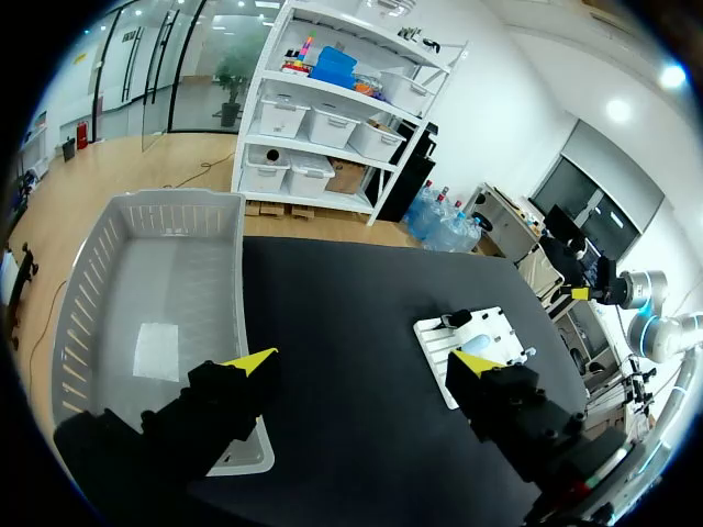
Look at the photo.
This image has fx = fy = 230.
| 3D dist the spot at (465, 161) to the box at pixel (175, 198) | 262.1 centimeters. |
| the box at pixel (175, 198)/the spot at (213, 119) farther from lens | The spot at (213, 119). |
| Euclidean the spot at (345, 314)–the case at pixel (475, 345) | 20.5 centimeters. |
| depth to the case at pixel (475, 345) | 31.2 centimeters. |
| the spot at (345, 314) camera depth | 32.8 centimeters. |
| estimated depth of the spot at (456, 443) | 23.7 centimeters. |
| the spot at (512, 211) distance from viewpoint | 205.5 centimeters. |
